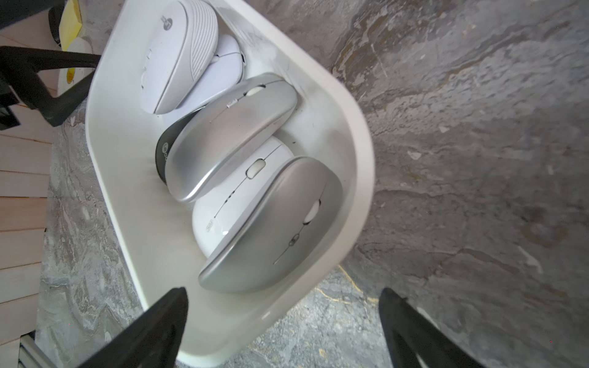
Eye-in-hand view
**How far across, left or right, is the silver mouse @ (232, 134) from the jaws?**
1.2 in to the left

**How far across, left or right, is the white ribbed mouse @ (178, 54) from the jaws?**
3.1 in to the left

**How far does the hand need to go straight ahead to be even with the white ribbed mouse @ (178, 54)?**
4.4 in

**Please estimate how far the silver mouse @ (232, 134) lies ahead of the gripper tips along its pointing axis.**
2.4 in

